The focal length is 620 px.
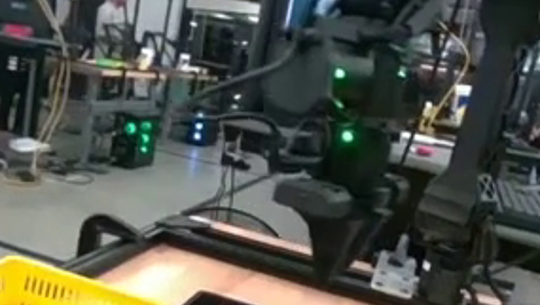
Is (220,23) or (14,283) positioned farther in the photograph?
(220,23)

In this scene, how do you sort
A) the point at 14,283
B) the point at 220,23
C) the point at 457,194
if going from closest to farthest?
the point at 14,283 → the point at 457,194 → the point at 220,23

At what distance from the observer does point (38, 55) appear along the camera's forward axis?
13.061 feet

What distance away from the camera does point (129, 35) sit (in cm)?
446.2

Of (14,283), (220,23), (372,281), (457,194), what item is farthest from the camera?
(220,23)

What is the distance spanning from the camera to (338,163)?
528 mm

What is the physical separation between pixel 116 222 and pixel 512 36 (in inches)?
19.47

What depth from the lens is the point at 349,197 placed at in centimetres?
49.4

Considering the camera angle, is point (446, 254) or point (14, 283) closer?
point (14, 283)

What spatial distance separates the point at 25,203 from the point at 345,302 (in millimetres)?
2854

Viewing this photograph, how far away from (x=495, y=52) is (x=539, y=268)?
0.504 metres

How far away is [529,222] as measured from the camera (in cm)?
106.8

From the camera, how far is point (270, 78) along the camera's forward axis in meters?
0.494

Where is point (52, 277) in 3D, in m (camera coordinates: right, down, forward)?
(-0.181, 0.104, 0.491)

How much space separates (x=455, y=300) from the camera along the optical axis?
0.742 metres

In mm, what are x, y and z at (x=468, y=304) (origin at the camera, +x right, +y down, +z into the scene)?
(241, 185, 751)

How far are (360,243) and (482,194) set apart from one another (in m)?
0.232

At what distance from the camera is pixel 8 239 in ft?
8.738

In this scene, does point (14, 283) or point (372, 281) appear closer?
point (14, 283)

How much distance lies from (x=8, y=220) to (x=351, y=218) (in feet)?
8.993

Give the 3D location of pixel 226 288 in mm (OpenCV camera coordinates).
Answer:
(-51, 157, 693)

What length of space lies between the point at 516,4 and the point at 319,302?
0.390 metres

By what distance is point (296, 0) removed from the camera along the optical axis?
1.202m
